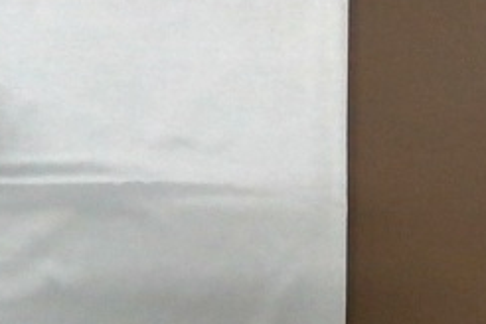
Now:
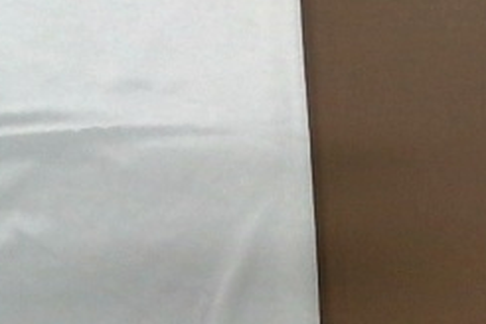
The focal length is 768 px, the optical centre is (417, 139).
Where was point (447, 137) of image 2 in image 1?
[481, 211]
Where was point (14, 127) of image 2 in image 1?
[57, 176]
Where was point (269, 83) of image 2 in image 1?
[311, 149]
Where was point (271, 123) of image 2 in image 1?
[310, 188]
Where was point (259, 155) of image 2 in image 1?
[296, 218]
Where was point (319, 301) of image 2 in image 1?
out of view
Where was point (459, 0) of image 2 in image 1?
out of view
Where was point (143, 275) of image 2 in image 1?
out of view
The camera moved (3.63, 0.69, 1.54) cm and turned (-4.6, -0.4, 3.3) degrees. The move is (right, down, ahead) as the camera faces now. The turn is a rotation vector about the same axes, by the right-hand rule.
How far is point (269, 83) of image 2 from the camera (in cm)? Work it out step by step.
In image 1: (311, 149)
Lens distortion: small
Corrected for the turn = (311, 149) rotated by (4.6, 0.4, -3.3) degrees = (315, 93)
Disparity in x = 315 − 269 = 46 px
Pixels from centre = 315 − 417 = -102 px
Depth = (focal length × move right − pixels from centre × move ahead) / disparity = (768 × 3.63 − (-102) × 1.54) / 46 = (2787.84 − (-157.08)) / 46 = 2944.92 / 46 = 64.0 cm
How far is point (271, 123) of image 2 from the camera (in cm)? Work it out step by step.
In image 1: (310, 188)
Lens distortion: small
Corrected for the turn = (310, 188) rotated by (4.6, 0.4, -3.3) degrees = (317, 132)
Disparity in x = 317 − 271 = 46 px
Pixels from centre = 317 − 417 = -100 px
Depth = (focal length × move right − pixels from centre × move ahead) / disparity = (768 × 3.63 − (-100) × 1.54) / 46 = (2787.84 − (-154)) / 46 = 2941.84 / 46 = 64.0 cm
